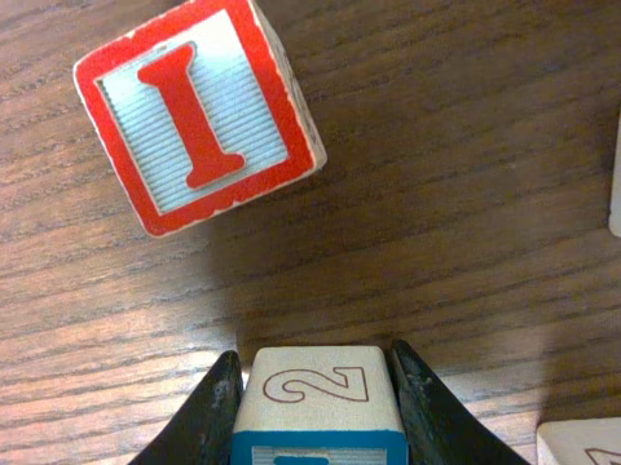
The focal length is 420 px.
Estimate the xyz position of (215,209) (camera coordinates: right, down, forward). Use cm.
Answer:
(-1.5, -0.3, 6.4)

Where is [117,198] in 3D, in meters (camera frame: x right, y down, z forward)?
(-0.045, -0.008, 0.097)

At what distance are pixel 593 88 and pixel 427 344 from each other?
0.209 feet

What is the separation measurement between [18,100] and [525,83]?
11.2cm

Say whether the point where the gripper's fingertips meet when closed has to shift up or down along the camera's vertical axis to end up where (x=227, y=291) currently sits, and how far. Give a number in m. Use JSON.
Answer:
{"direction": "up", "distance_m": 0.020}

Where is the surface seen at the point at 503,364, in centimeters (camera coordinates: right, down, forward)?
(4.5, 3.1, 9.7)

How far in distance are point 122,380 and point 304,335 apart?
50mm

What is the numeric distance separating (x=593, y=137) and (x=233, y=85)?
74 millimetres

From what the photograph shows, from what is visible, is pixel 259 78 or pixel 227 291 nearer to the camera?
pixel 259 78

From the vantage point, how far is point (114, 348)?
10.5 cm

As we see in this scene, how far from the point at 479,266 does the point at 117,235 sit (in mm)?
84

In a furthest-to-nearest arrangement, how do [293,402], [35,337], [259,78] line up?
[35,337]
[293,402]
[259,78]

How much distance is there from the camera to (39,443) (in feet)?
0.372

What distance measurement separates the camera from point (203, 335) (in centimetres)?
10.2

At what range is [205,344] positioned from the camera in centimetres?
10.3

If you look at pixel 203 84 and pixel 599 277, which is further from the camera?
pixel 599 277

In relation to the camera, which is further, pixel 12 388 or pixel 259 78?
pixel 12 388

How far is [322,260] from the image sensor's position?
0.096 metres

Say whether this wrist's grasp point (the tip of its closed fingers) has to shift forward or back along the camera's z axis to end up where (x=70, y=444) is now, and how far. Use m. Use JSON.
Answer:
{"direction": "forward", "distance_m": 0.017}

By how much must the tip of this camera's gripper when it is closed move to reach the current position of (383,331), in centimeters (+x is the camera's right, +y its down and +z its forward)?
(1.9, -1.1, 0.3)

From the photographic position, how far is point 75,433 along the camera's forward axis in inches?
4.39

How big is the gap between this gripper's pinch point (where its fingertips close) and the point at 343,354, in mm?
11

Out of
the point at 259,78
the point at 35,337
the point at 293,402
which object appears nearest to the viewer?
the point at 259,78

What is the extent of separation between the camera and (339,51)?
8.7cm

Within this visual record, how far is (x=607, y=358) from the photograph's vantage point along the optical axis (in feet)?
0.311

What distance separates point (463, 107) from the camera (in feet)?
0.286

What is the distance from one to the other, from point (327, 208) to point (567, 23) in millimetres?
60
